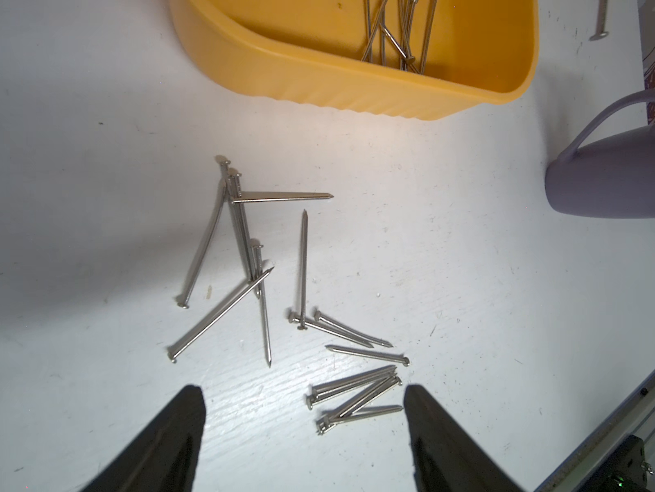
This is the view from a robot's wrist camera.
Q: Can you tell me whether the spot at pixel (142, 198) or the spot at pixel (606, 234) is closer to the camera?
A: The spot at pixel (142, 198).
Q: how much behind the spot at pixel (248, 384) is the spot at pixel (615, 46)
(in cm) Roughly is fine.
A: 24 cm.
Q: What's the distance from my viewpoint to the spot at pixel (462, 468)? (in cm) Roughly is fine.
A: 6 cm.
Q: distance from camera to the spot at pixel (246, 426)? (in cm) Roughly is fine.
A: 17 cm.
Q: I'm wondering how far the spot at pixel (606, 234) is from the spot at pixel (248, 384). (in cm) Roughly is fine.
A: 49 cm.
